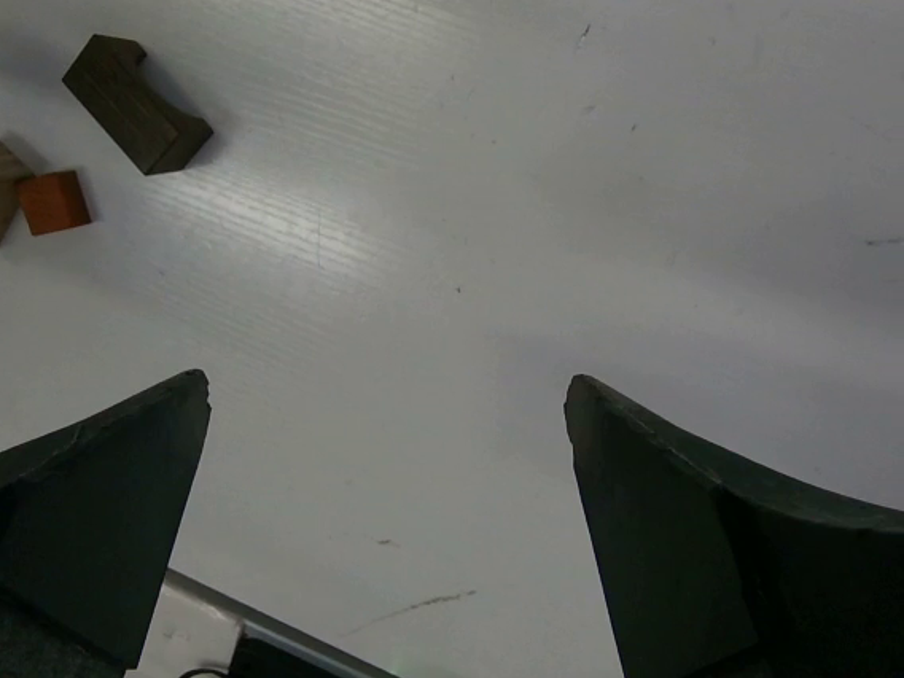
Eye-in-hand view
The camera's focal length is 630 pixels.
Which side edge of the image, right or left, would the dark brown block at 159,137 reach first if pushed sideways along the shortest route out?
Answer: left
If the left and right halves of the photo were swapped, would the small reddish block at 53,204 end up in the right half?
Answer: yes
